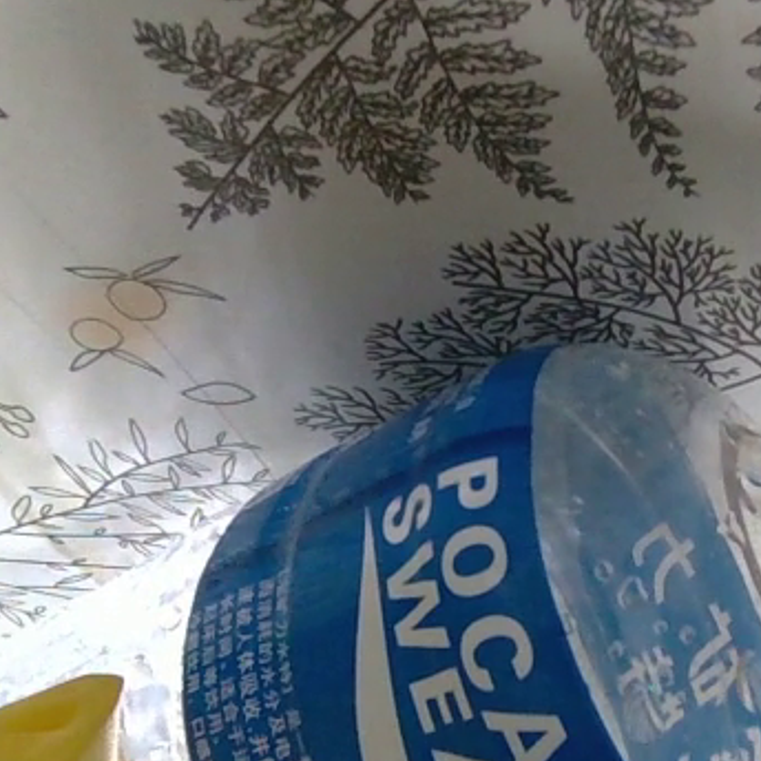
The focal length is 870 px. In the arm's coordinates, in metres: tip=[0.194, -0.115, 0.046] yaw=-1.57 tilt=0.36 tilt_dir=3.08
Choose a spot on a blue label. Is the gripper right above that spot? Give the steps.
Blue label: pixel (516, 669)
Where the gripper would land: (497, 444)
Offset right in the picture: about 0.002 m
Offset up in the picture: about 0.026 m, ignoring height (the point only appears below the landing spot because of the viewpoint)
Picture right, in the arm's axes = (cos(yaw), sin(yaw)) = (cos(-1.57), sin(-1.57)) = (0.001, -1.000)
Picture up, in the arm's axes = (-sin(yaw), cos(yaw)) = (1.000, 0.001)
Move = offset right * picture right + offset up * picture up = 0.002 * (0.001, -1.000) + 0.026 * (1.000, 0.001) = (0.026, -0.002) m
Target = tip + move = (0.194, -0.115) + (0.026, -0.002) = (0.220, -0.117) m
Length of the move = sqrt(0.026^2 + (-0.002)^2) = 0.026 m
Lined up (within 0.02 m)? 0.026 >= 0.02, so no
